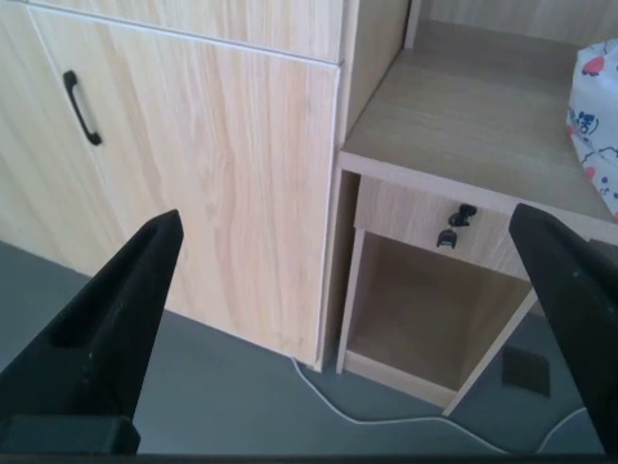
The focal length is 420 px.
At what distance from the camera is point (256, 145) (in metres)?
0.566

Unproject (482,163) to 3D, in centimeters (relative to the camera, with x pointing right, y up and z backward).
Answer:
(21.0, 8.2, -51.7)

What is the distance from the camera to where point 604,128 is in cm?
47.5

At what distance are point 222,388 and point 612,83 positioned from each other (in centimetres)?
90.6

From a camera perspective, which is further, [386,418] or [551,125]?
[386,418]

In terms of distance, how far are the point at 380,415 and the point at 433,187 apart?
0.643 metres

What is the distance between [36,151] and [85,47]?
0.306 meters

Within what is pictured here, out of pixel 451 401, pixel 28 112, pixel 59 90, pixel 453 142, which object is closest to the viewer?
pixel 453 142

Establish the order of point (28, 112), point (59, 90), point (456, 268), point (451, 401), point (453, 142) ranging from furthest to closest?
point (456, 268)
point (451, 401)
point (28, 112)
point (59, 90)
point (453, 142)

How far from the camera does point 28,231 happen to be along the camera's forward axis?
102.6cm

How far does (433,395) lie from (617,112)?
0.675m

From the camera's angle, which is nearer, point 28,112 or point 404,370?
point 28,112

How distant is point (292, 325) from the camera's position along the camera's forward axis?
854 millimetres

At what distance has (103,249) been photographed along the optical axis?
0.931m

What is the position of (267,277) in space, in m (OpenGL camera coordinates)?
(-0.074, -0.085, -0.768)

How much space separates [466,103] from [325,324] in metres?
0.463

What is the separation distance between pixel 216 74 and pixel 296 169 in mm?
153

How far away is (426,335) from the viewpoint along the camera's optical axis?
95.3cm

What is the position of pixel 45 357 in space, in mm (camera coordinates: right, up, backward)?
(-49, -23, -78)

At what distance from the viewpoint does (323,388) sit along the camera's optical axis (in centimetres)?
98.4

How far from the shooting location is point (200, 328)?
1.072 m

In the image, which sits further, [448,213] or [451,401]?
[451,401]

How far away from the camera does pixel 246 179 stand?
2.024 ft
